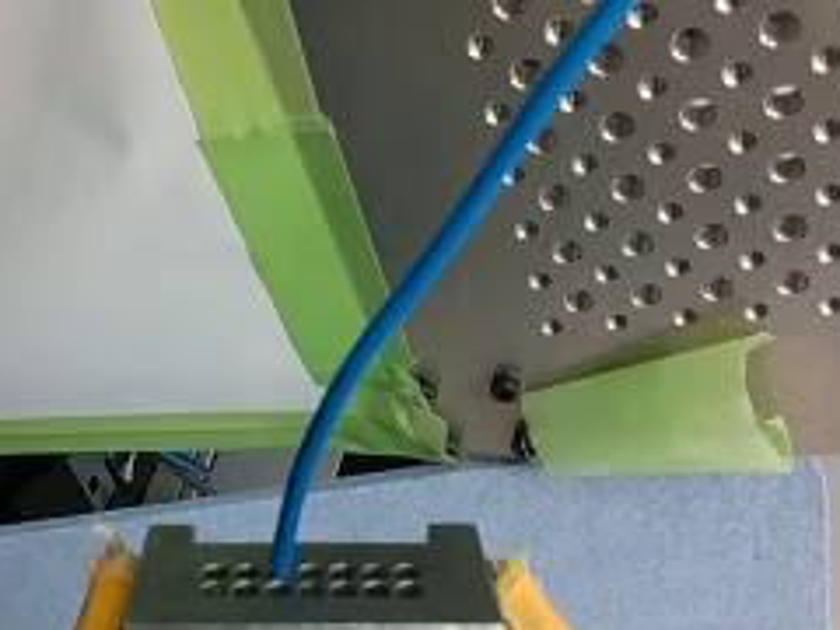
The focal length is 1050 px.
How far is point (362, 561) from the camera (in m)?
0.122
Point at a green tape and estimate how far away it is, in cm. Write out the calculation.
Position in the image: (659, 414)
Edges: (538, 451), (754, 406)
Apparent span = sqrt((754 - 538)^2 + (451 - 406)^2) = 221 px
True span: about 7.6 cm
Depth = focal length * true span / apparent span = 1050 * 7.6 / 221 = 36.1 cm
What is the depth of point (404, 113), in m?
0.296
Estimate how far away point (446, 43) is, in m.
0.276
